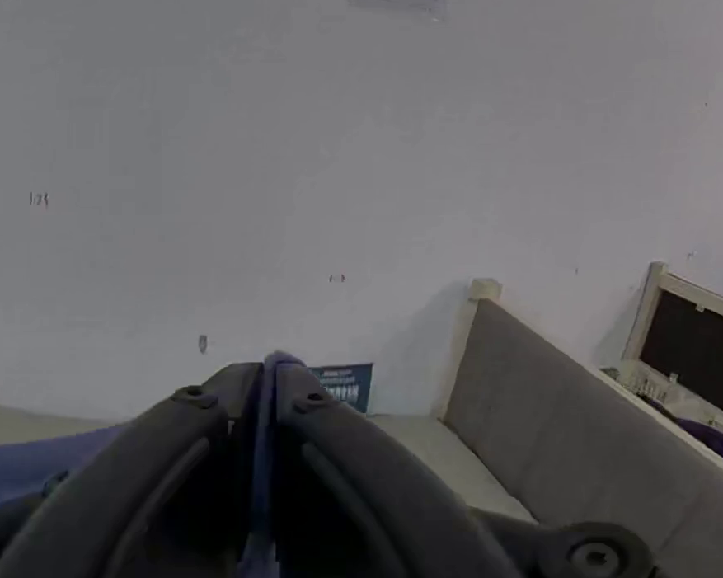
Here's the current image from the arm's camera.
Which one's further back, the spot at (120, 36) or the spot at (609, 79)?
The spot at (609, 79) is farther.
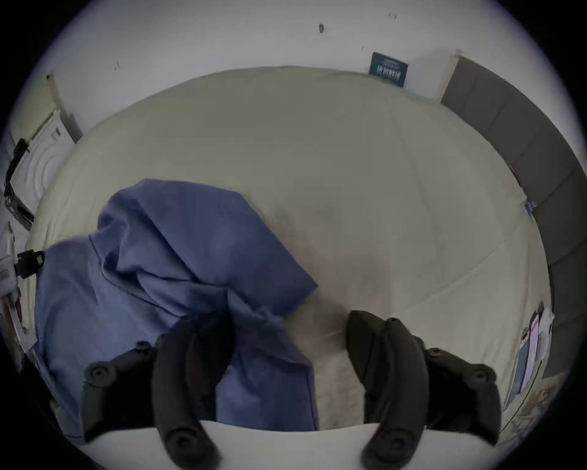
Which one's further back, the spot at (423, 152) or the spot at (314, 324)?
The spot at (423, 152) is farther.
